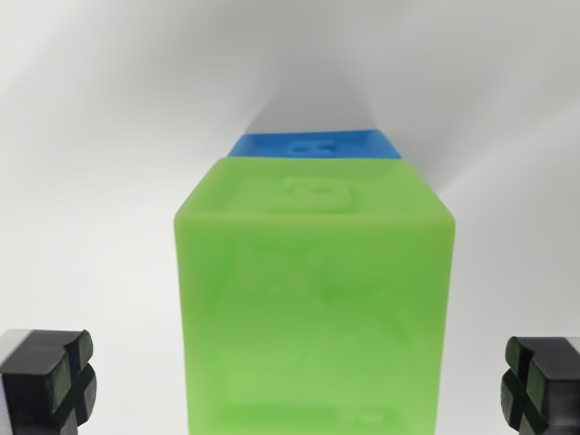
Q1. Depth-wise, which is further back, point (150, 45) or point (174, 344)? Answer in a sentence.
A1. Point (174, 344) is further away.

Q2. What is the depth value of point (95, 250) (cm)? Tell me briefly.
A2. Depth: 21.8 cm.

Q3. Is point (175, 18) nearer than 14 cm to the camera or not?
A3. No

Q4. hey which is further back, point (344, 244) or point (375, 25)
Answer in a sentence.
A4. Point (375, 25) sits farther back.

Q5. At what distance from the camera does point (118, 266) appear (cm)? Tell me briefly.
A5. 22.0 cm.

